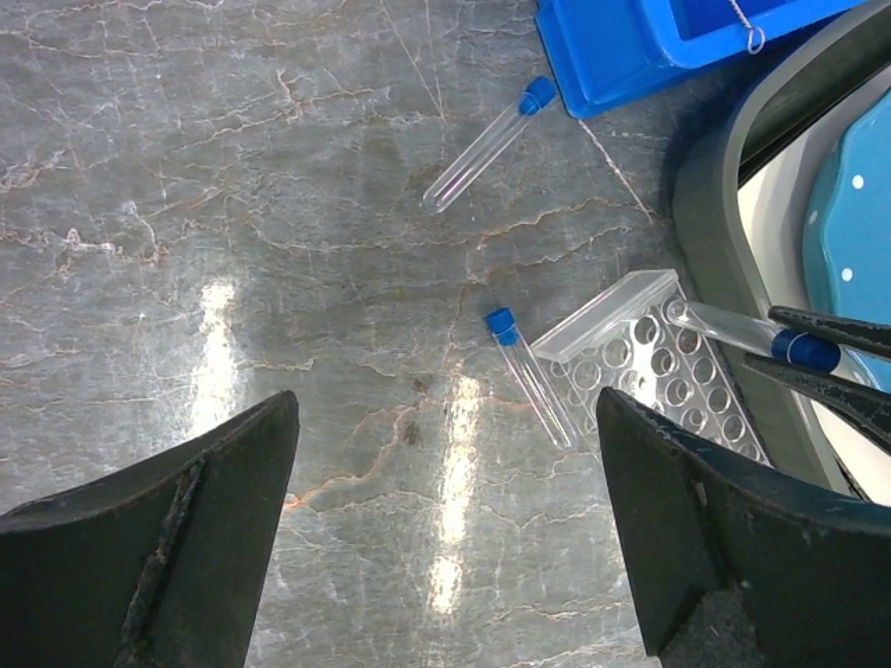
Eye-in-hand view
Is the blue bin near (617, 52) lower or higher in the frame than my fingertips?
higher
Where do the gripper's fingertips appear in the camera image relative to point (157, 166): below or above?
below
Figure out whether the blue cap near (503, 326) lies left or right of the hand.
right
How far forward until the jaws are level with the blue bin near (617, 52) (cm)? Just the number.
15.9
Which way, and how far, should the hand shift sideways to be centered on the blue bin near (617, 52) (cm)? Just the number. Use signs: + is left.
-7.2
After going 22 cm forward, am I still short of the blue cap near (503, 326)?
no
